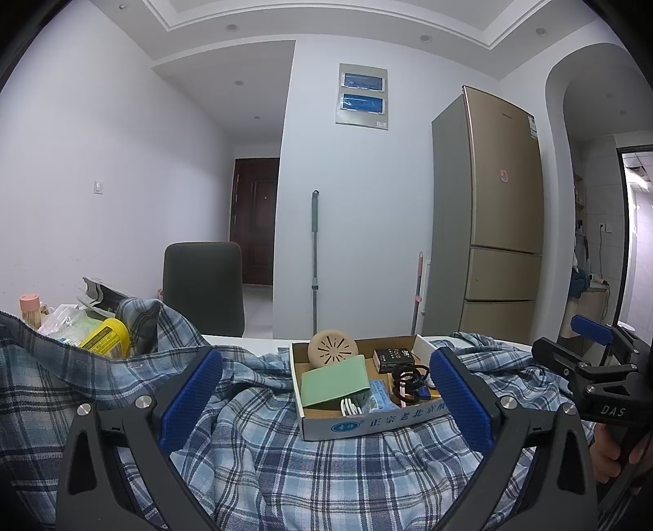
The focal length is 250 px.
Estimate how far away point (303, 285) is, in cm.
148.5
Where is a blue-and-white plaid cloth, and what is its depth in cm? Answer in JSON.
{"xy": [245, 461], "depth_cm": 17.6}
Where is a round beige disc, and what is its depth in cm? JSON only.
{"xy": [329, 345], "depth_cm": 39.4}
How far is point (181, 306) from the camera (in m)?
0.955
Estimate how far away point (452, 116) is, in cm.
102.8
